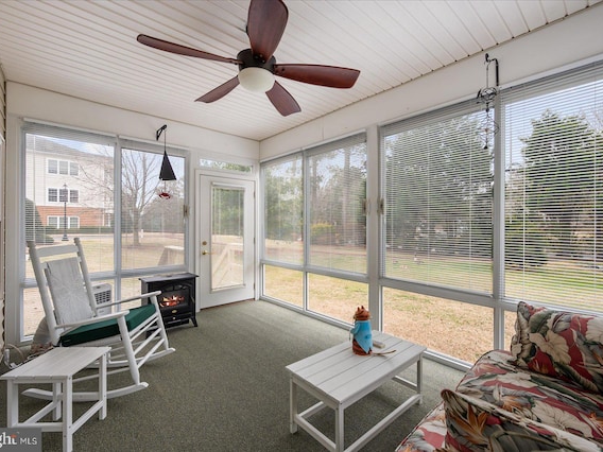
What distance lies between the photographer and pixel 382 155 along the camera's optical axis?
3.40m

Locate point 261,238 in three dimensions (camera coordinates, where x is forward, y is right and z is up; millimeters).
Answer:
(5291, -714, -222)

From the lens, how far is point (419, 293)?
303cm

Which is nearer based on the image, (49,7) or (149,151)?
(49,7)

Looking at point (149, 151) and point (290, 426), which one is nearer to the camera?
point (290, 426)

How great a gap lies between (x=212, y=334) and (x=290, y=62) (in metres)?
3.17

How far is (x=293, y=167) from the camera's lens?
15.6 feet

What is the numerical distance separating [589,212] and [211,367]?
3351 millimetres

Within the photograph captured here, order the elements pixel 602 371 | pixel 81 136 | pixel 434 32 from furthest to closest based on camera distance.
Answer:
pixel 81 136, pixel 434 32, pixel 602 371

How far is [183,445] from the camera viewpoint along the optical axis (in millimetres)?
1817

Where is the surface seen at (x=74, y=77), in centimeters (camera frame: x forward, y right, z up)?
(310, -237, 155)

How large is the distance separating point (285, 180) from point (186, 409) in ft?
11.5

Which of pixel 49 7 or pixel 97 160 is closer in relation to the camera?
pixel 49 7

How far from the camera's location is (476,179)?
2620 millimetres

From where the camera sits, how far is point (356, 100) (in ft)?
11.8

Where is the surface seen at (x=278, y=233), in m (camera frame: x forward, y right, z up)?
(4.99, -0.38, -0.14)

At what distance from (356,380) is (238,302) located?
3605mm

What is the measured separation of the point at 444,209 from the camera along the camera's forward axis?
2841mm

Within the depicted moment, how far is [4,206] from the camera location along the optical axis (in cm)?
313

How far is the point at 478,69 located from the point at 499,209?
1271 mm

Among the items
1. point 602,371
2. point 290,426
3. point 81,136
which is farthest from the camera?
point 81,136

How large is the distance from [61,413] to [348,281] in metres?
3.05

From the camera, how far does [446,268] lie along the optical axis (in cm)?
284
